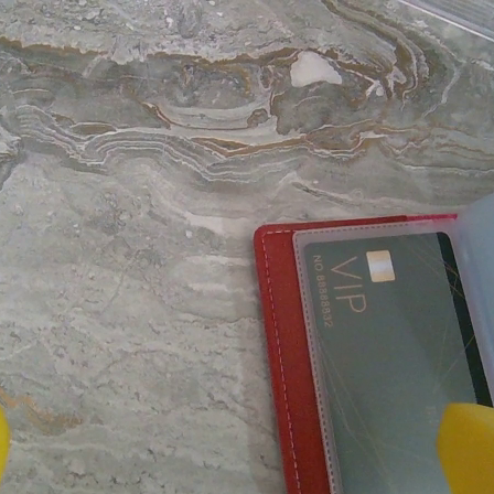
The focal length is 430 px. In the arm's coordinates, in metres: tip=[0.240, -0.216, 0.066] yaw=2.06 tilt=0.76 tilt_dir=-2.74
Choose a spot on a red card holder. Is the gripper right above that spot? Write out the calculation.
Red card holder: pixel (280, 364)
Spot straight below the gripper: (209, 419)
Error right in the picture ≈ 0.023 m
Error up in the picture ≈ 0.017 m
Picture right, in the arm's axes = (cos(yaw), sin(yaw)) = (cos(2.06), sin(2.06)) = (-0.470, 0.883)
Picture up, in the arm's axes = (-sin(yaw), cos(yaw)) = (-0.883, -0.470)
Move = error right × picture right + error up × picture up = 0.023 × (-0.470, 0.883) + 0.017 × (-0.883, -0.470) = (-0.026, 0.012) m
New position = tip + move = (0.240, -0.216) + (-0.026, 0.012) = (0.214, -0.204) m
Distance to move = √((-0.026)² + 0.012²) = 0.029 m
Lined up (within 0.02 m)? 0.029 ≥ 0.02, so no
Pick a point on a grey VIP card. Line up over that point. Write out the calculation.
Grey VIP card: pixel (397, 364)
Spot straight below the gripper: (209, 419)
Error right in the picture ≈ 0.061 m
Error up in the picture ≈ 0.017 m
Picture right, in the arm's axes = (cos(yaw), sin(yaw)) = (cos(2.06), sin(2.06)) = (-0.470, 0.883)
Picture up, in the arm's axes = (-sin(yaw), cos(yaw)) = (-0.883, -0.470)
Move = error right × picture right + error up × picture up = 0.061 × (-0.470, 0.883) + 0.017 × (-0.883, -0.470) = (-0.044, 0.046) m
New position = tip + move = (0.240, -0.216) + (-0.044, 0.046) = (0.196, -0.170) m
Distance to move = √((-0.044)² + 0.046²) = 0.064 m
Lined up already (within 0.02 m)? 0.064 ≥ 0.02, so no
